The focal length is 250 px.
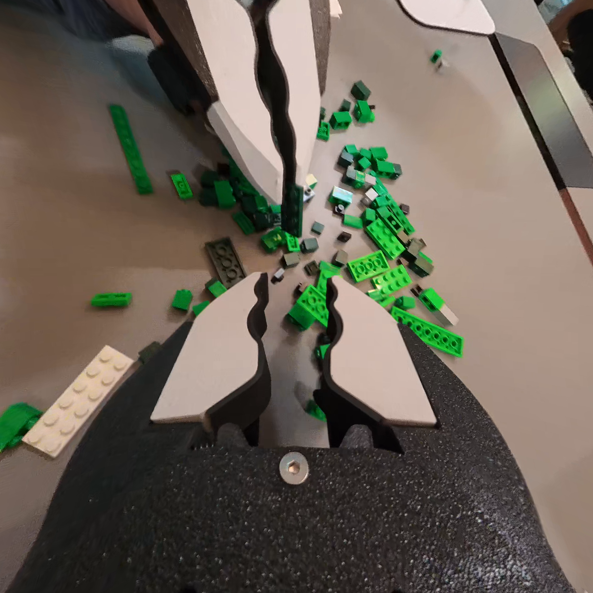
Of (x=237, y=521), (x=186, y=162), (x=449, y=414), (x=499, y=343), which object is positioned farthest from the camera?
(x=499, y=343)

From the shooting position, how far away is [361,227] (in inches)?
7.63

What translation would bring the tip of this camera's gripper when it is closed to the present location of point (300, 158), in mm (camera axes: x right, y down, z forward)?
(2, -67, -6)

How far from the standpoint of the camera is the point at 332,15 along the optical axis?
10.03 inches

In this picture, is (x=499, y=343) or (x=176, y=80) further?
(x=499, y=343)

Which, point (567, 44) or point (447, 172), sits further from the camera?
point (567, 44)

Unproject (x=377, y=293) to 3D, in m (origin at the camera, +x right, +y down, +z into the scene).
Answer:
(0.057, -0.002, 0.176)

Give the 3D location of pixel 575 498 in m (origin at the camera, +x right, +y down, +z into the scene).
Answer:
(0.211, 0.152, 0.188)

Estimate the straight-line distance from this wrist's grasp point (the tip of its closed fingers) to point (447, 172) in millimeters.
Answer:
212

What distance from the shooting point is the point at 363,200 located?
0.20 meters

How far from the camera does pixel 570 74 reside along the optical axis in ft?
1.29

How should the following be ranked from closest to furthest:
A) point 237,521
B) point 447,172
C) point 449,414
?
1. point 237,521
2. point 449,414
3. point 447,172

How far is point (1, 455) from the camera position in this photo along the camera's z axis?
108 mm

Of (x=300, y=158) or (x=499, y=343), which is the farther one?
(x=499, y=343)

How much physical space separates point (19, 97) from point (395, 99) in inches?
11.70

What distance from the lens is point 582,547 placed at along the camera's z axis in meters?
0.18

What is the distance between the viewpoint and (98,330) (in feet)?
0.43

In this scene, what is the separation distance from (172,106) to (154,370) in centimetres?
19.4

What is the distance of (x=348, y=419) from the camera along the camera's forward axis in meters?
0.07

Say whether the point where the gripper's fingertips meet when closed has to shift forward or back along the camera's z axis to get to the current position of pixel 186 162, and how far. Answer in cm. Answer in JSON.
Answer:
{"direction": "forward", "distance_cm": 2.6}

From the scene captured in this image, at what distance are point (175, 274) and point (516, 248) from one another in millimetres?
307

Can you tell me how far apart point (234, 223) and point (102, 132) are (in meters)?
0.10

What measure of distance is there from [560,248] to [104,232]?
41.2 centimetres

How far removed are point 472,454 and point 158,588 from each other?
2.46 inches

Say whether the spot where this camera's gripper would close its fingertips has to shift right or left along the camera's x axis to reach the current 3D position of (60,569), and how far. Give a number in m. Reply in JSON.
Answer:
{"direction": "left", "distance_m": 0.036}

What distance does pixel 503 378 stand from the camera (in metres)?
0.20

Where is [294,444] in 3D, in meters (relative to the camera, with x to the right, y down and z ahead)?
(-0.001, 0.085, 0.143)
